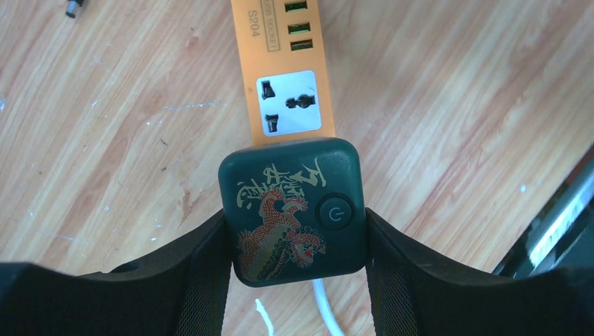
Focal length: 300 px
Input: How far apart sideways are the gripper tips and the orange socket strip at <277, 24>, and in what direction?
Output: Left 0.6 in
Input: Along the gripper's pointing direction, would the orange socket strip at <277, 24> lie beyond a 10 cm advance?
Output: No
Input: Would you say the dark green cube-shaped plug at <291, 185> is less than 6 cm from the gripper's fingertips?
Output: Yes
